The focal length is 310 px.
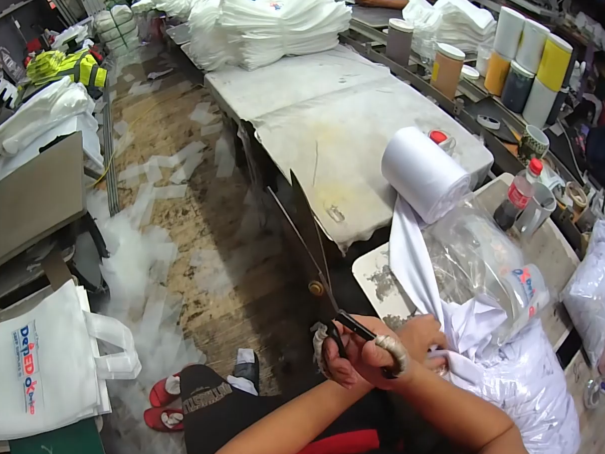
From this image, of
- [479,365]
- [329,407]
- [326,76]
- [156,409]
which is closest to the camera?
[329,407]

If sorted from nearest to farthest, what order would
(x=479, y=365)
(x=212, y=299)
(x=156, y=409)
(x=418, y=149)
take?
1. (x=479, y=365)
2. (x=418, y=149)
3. (x=156, y=409)
4. (x=212, y=299)

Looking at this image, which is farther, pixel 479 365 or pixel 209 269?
pixel 209 269

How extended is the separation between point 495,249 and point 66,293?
893mm

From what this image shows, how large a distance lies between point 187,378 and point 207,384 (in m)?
0.067

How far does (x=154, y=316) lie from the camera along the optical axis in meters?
1.313

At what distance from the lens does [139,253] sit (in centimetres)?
151.4

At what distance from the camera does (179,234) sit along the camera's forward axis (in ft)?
5.199

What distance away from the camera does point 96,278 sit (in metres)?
1.278

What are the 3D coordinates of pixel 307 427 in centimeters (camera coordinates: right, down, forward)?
(1.7, 26.2, 35.0)

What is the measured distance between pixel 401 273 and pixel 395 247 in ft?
0.185

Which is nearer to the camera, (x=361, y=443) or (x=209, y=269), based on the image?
(x=361, y=443)

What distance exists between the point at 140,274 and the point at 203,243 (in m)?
0.377

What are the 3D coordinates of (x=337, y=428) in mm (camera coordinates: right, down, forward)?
(86, 393, 521)

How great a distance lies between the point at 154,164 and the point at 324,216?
1699mm

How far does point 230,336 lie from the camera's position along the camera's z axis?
127.1 cm

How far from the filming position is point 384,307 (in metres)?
0.528

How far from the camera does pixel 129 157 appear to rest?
1.980 metres

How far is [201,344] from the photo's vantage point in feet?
4.075

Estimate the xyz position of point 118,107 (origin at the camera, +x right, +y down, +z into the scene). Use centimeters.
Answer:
(-168.7, -118.1, 241.3)

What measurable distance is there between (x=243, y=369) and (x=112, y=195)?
145.7 centimetres

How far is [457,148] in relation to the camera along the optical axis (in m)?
0.746

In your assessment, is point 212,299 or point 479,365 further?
point 212,299
